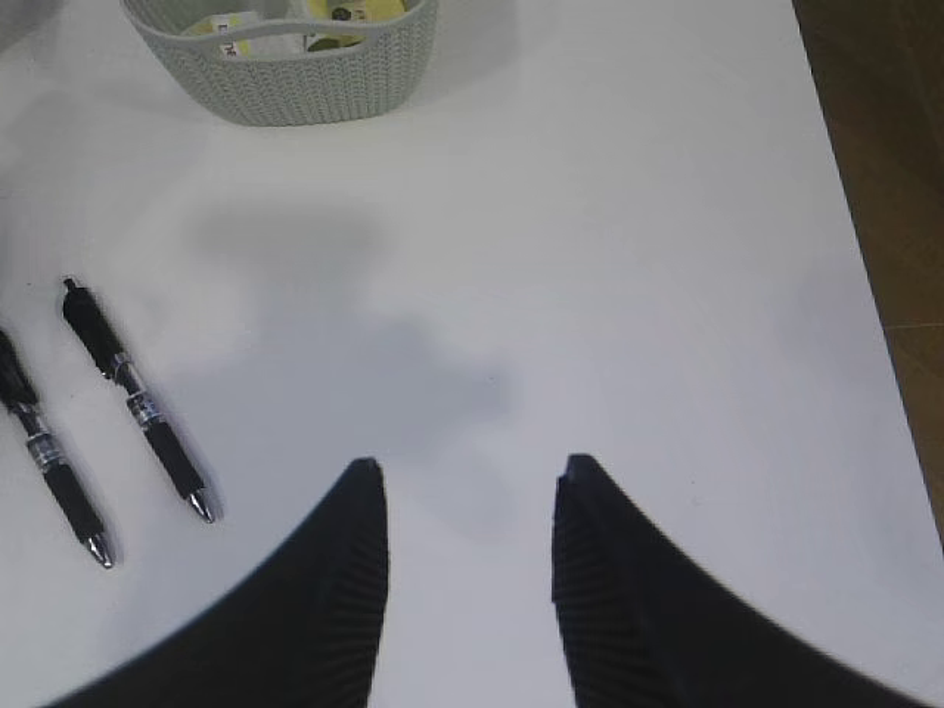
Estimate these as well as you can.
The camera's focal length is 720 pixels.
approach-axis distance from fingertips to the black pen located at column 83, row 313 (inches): 9.5
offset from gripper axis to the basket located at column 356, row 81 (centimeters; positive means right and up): [-5.1, 3.4]
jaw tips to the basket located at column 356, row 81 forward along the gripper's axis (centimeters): 28.9
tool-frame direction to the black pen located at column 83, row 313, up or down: down
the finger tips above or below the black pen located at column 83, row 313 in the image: below
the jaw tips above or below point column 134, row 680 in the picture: above
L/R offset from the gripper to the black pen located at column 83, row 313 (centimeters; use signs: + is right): -18.9
